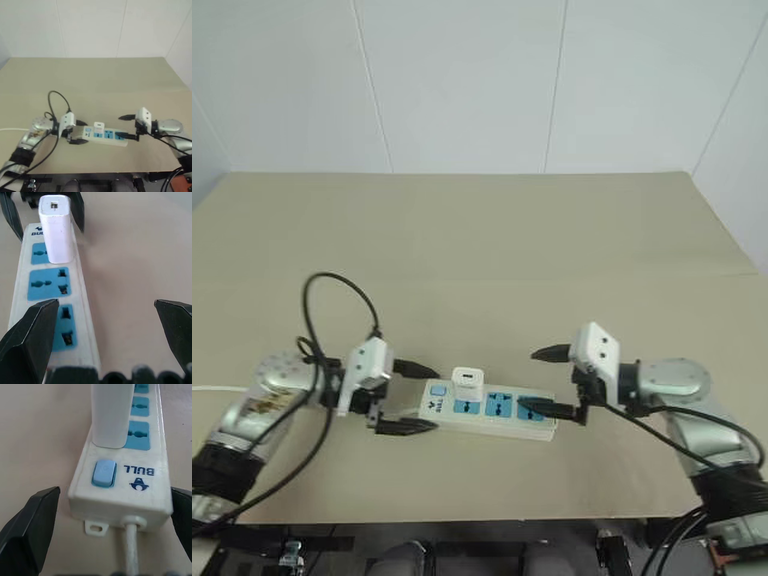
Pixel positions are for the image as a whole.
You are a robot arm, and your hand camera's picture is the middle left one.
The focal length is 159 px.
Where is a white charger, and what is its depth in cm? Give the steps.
Position in the image: (56, 227)
Endpoints: (42, 230), (70, 228)
Apparent size = √((70 - 42)² + (230 - 228)²) = 28 px
Actual size ≈ 2.2 cm
Depth = focal length × actual size / apparent size = 159 × 2.2 / 28 = 12.5 cm
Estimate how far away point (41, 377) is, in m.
0.069
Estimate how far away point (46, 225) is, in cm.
11.8
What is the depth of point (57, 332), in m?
0.105
